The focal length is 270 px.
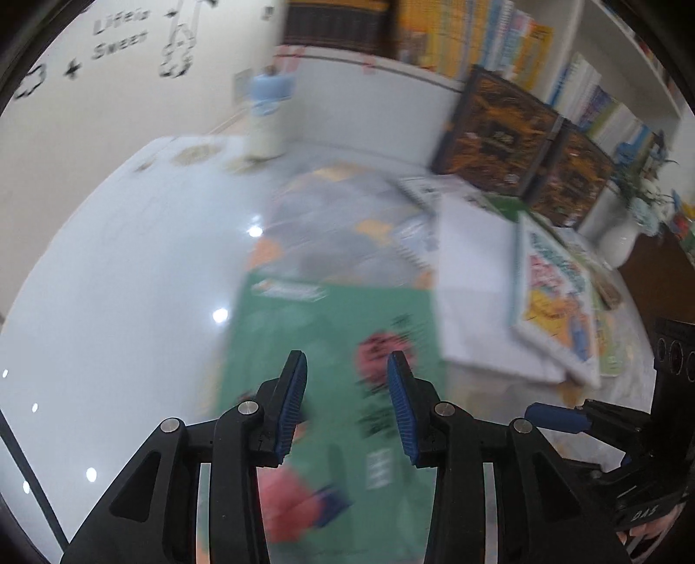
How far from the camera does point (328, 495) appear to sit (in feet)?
0.428

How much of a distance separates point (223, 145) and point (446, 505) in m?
0.535

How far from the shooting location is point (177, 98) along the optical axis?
47.70 inches

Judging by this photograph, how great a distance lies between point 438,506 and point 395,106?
49.9 cm

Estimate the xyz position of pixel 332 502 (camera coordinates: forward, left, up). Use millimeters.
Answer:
(128, 7, -134)

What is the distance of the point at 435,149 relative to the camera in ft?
1.413

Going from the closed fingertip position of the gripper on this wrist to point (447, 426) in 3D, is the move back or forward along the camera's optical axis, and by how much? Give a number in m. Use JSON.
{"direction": "back", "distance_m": 0.061}

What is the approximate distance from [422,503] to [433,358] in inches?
4.52

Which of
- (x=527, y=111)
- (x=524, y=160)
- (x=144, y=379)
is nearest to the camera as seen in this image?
(x=144, y=379)

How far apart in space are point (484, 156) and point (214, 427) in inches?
21.23

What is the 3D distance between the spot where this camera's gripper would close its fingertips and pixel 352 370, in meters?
0.061

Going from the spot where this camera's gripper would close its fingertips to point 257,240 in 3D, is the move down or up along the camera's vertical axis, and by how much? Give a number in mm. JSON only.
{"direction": "up", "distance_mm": 83}

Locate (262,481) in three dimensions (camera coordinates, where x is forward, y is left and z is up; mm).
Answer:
(129, 51, -120)

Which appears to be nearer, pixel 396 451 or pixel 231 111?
pixel 396 451

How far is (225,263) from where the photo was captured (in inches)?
9.26

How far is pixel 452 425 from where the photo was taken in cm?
6.9

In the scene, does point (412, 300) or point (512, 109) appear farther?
point (512, 109)

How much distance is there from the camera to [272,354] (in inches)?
7.18

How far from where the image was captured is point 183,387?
6.25 inches

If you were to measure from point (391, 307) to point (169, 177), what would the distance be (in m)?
0.374

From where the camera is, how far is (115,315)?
6.97 inches

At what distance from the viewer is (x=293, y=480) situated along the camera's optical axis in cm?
13.3

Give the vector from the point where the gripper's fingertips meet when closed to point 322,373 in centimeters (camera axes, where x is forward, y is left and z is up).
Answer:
(5.1, 1.6, -2.5)

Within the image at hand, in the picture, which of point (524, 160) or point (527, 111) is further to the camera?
point (524, 160)

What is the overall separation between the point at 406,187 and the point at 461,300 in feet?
0.690

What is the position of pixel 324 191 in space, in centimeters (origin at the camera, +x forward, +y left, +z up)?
(33.6, 2.6, 12.9)

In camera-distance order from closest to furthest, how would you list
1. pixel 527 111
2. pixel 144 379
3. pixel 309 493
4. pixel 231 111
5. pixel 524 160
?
pixel 309 493, pixel 144 379, pixel 527 111, pixel 524 160, pixel 231 111
